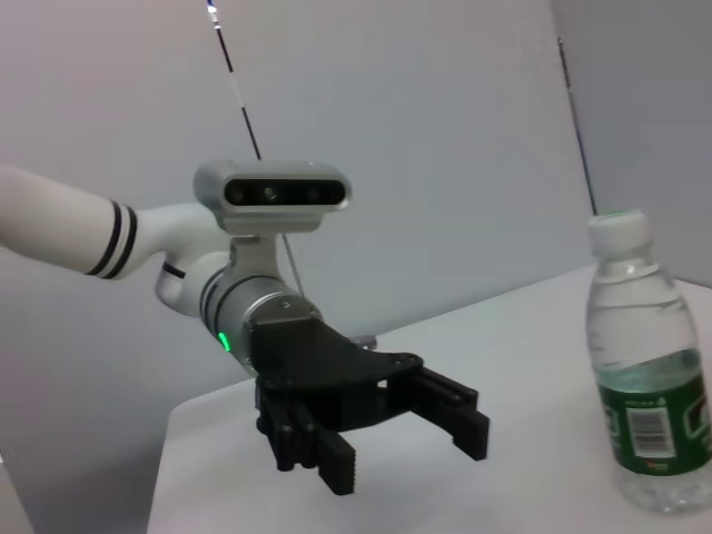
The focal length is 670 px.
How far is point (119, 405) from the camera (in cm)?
81.7
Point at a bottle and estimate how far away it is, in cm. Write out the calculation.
Pixel: (643, 350)
Opposite edges: (621, 213), (671, 511)
Apparent size = sqrt((671 - 621)^2 + (511 - 213)^2) = 302 px
Physical size ≈ 17.5 cm
Distance = focal length * physical size / apparent size = 670 * 17.5 / 302 = 38.8 cm
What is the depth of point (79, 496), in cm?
82.9
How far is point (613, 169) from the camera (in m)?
0.818
